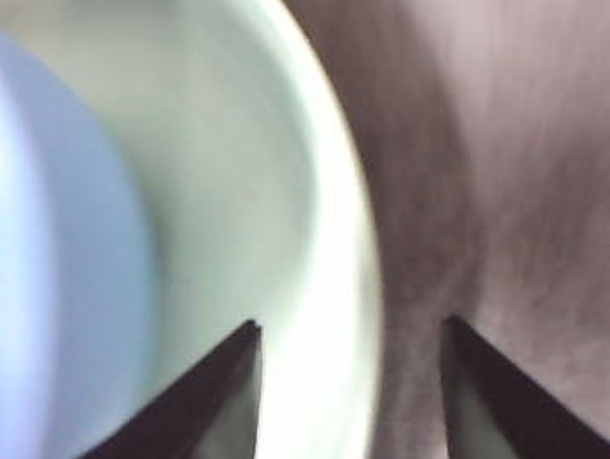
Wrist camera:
Query: Depth check: is point (50,11) in front of point (287,231) from the camera's point of view?
A. Yes
B. No
Result: B
Query: Tell me how far into the scene point (309,29) sits, measured from the camera.
A. 7 in
B. 13 in
Result: A
Query: From this vantage point, how far off is point (99,144)?
A. 29 in
B. 62 in
C. 13 in
D. 6 in
Result: D
Query: Work out how far point (338,369) is from the camera's viewpoint.
A. 6 in
B. 12 in
Result: A
Query: Estimate the distance from the camera to point (380,101).
A. 12 in
B. 6 in
Result: B
Query: Tell me the distance between point (515,57) and point (50,11).
A. 3 in
B. 5 in
C. 2 in
Result: B
